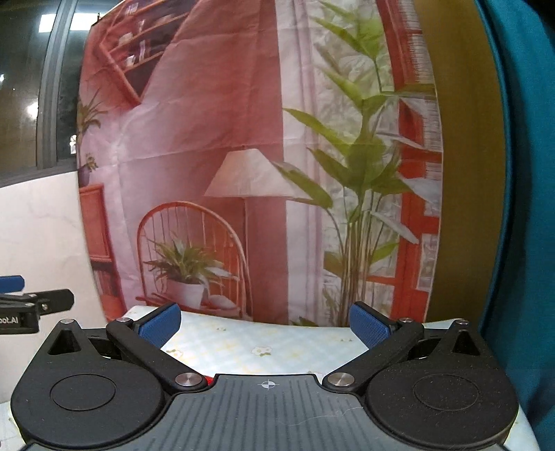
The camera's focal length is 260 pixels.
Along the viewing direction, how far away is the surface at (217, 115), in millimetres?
It's about 616 millimetres away.
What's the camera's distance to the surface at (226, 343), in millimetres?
564 millimetres from the camera.
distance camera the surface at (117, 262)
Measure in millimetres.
It's roughly 860 millimetres from the lens.
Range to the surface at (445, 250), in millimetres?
I'd estimate 537 millimetres.
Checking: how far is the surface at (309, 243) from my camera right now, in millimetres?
The surface at (309, 243) sits about 638 millimetres away.
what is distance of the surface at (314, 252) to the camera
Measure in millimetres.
It's roughly 641 millimetres from the lens.
